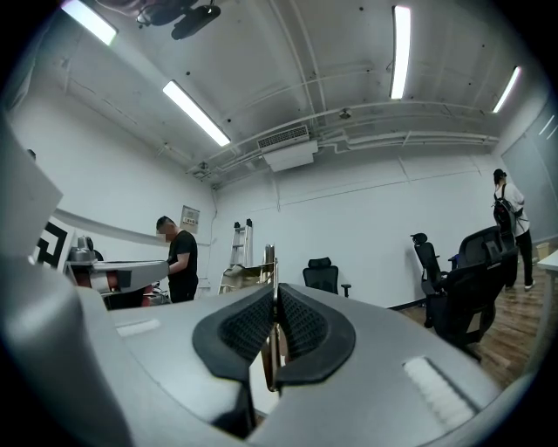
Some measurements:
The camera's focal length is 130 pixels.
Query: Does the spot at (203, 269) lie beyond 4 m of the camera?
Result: yes
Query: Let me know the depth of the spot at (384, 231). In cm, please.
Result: approximately 435.3 cm
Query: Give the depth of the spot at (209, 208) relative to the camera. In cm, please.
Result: approximately 772.6 cm
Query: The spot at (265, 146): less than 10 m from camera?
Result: yes
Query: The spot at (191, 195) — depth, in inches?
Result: approximately 258.7 in
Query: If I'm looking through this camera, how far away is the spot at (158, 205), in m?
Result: approximately 4.782 m
